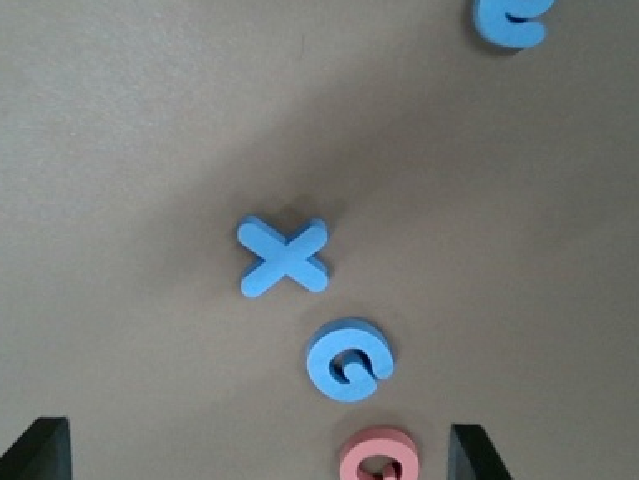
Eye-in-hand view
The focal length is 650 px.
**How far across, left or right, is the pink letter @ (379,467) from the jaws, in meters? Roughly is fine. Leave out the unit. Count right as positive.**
0.04

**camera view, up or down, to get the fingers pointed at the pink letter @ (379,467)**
down

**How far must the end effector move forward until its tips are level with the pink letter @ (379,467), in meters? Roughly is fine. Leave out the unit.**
0.10

